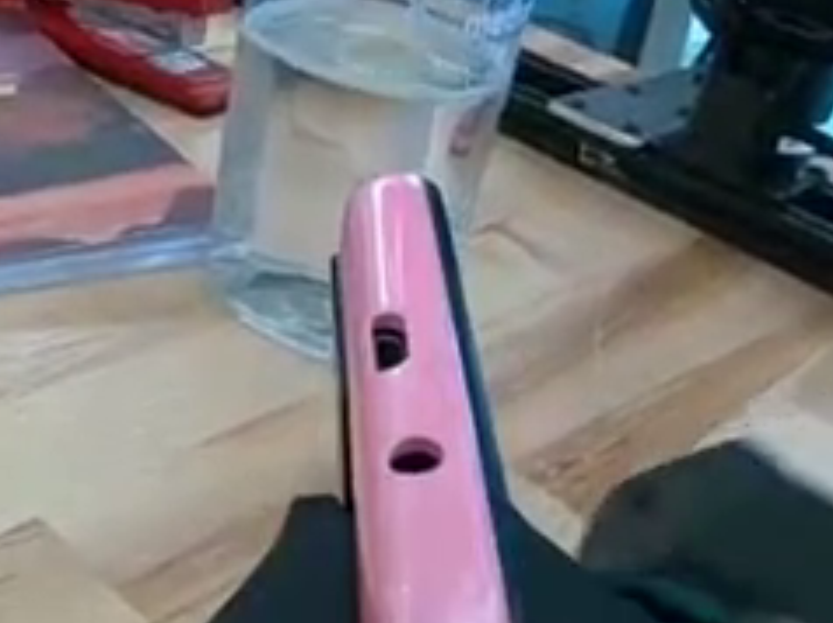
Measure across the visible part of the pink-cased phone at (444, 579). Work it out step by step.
True span ≈ 1.0 cm
Edge pixels: (362, 584), (502, 577)
Span in pixels = √((502 − 362)² + (584 − 577)²) = 140 px
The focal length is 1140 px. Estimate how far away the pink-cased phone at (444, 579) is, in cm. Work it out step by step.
Distance = focal length × true span / span in pixels = 1140 × 1.0 / 140 = 8.1 cm
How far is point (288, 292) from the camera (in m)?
0.358
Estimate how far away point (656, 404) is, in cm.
37.4
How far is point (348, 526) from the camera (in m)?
0.096
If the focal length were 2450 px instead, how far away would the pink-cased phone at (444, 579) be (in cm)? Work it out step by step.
Distance = focal length × true span / span in pixels = 2450 × 1.0 / 140 = 17.5 cm
